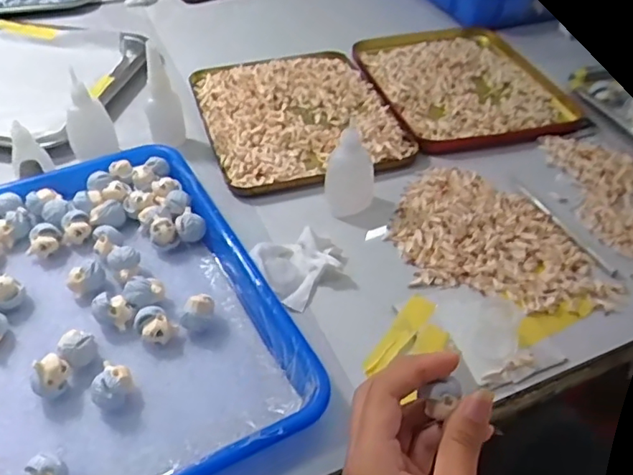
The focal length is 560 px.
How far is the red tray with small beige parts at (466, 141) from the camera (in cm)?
68.4
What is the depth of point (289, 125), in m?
0.616
